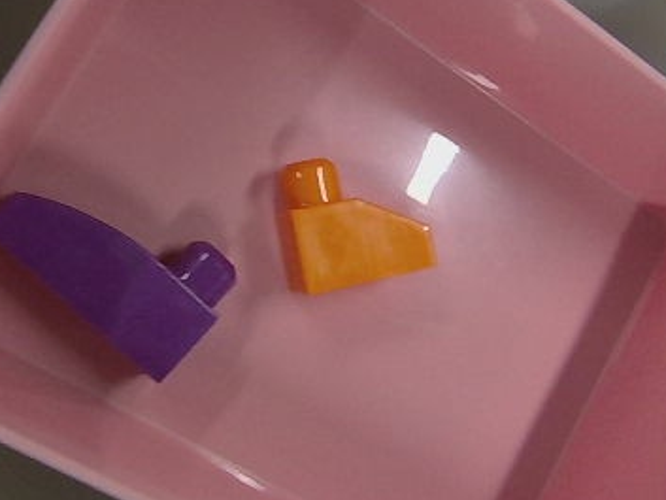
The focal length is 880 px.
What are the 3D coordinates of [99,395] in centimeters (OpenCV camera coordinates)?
(-10.2, 6.3, 38.5)

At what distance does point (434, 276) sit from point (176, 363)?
0.130 m

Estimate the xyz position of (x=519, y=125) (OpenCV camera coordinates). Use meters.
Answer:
(0.093, -0.062, 0.434)

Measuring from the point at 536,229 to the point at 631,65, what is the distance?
0.341ft

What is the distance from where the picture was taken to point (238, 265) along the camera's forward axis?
1.310ft

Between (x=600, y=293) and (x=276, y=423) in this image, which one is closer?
(x=276, y=423)

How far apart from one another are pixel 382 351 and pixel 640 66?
0.172 metres

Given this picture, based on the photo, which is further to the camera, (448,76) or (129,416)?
(448,76)

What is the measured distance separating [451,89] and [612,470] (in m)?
0.199

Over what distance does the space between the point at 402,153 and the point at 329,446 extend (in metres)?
0.141

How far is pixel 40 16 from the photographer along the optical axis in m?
0.378

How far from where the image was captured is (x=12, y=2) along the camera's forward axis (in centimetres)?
37.5

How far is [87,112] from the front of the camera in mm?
382

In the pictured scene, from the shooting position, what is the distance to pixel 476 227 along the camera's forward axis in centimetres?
42.8

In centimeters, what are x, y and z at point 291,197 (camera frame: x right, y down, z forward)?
(-1.9, -2.4, 39.6)

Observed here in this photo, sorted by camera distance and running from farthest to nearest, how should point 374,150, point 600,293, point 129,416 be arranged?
point 600,293 > point 374,150 > point 129,416

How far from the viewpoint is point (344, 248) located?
0.393 m

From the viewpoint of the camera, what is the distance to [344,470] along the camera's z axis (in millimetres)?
414

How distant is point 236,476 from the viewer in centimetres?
40.0

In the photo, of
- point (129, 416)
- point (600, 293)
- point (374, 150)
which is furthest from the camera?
point (600, 293)

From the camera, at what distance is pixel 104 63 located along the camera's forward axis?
0.383 metres

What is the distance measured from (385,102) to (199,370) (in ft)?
0.498

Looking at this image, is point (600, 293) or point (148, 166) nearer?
point (148, 166)
